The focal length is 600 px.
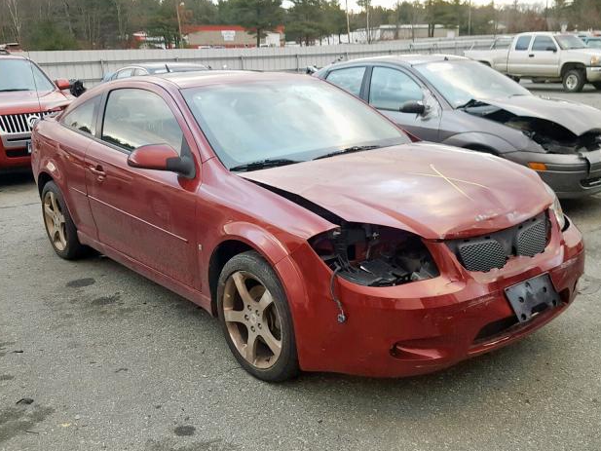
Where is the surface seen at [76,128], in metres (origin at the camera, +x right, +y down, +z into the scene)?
(-1.82, -0.79, 4.87)

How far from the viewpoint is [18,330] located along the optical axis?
155 inches

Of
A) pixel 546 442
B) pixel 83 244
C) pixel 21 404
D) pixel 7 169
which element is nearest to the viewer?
pixel 546 442

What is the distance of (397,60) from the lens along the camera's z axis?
22.5 ft

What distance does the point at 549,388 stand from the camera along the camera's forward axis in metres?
2.93

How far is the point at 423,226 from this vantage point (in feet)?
8.66

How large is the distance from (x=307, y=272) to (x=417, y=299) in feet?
1.69

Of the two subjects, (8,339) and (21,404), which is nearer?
(21,404)

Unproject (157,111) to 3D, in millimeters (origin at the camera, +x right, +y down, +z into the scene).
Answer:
(-933, -742, 3897)

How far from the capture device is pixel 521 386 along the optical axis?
9.71 feet

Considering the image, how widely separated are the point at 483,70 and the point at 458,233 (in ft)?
16.4

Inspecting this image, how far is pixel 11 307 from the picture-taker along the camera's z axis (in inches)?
171

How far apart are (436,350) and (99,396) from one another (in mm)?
1734

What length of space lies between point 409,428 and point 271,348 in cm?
78

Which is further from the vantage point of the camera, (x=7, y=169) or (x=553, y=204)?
(x=7, y=169)

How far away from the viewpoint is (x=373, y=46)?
29339 millimetres

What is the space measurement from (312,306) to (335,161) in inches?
40.6

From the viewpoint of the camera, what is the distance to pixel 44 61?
19.4 m

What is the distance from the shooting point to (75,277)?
16.1 feet

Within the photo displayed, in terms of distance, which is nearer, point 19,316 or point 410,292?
point 410,292

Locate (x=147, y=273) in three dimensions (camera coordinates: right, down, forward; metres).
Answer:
(-1.02, 0.32, 4.01)

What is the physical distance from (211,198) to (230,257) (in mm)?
346

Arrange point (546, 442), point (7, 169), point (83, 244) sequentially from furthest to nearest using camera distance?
1. point (7, 169)
2. point (83, 244)
3. point (546, 442)
